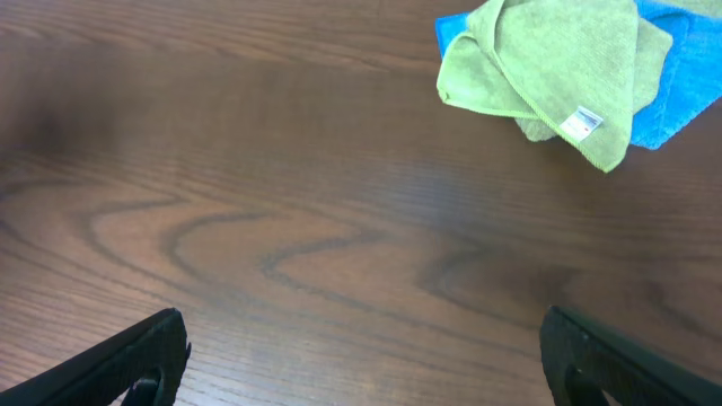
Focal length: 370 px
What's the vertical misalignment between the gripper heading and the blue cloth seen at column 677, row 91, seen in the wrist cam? Offset is 2.7 centimeters up.
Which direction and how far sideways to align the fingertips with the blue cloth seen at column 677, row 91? About 27.9 centimeters right, I think.
